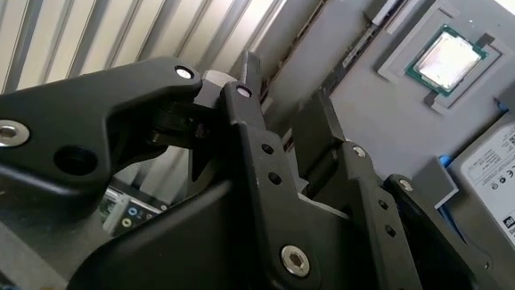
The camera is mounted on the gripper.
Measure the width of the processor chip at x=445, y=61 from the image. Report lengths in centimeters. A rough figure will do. 4 centimeters
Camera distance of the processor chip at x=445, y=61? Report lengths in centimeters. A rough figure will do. 22 centimeters
